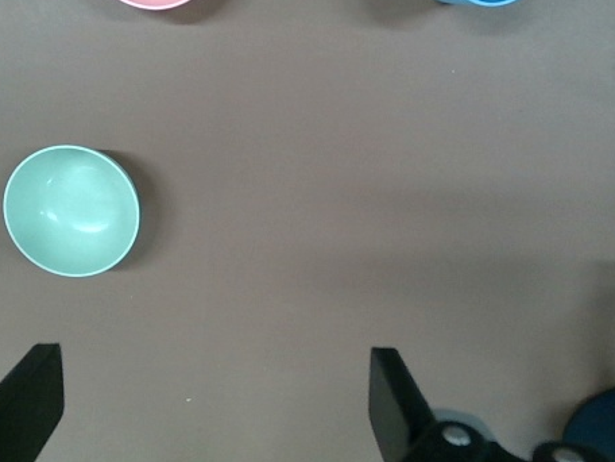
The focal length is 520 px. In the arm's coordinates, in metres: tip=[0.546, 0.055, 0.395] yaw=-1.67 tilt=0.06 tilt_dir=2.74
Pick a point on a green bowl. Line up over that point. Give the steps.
Green bowl: at (70, 200)
Spot straight below the gripper: (248, 159)
Gap right in the image ≈ -0.194 m
Gap up in the image ≈ -0.042 m
Image right, in the arm's axes = (cos(yaw), sin(yaw)) = (cos(-1.67), sin(-1.67)) = (-0.099, -0.995)
Image up, in the arm's axes = (-sin(yaw), cos(yaw)) = (0.995, -0.099)
Move = gap right * image right + gap up * image up = -0.194 * (-0.099, -0.995) + (-0.042) * (0.995, -0.099) = (-0.023, 0.197) m
New position = tip + move = (0.546, 0.055) + (-0.023, 0.197) = (0.523, 0.252) m
Length of the move = sqrt((-0.023)^2 + 0.197^2) = 0.198 m
Lined up already (within 0.02 m)? 0.198 >= 0.02, so no
